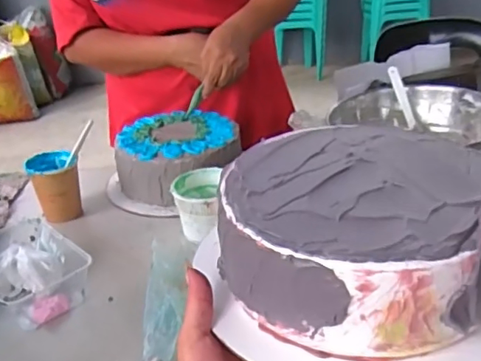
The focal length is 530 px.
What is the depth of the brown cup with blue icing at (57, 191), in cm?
81.8
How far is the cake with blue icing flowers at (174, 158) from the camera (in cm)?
86.7
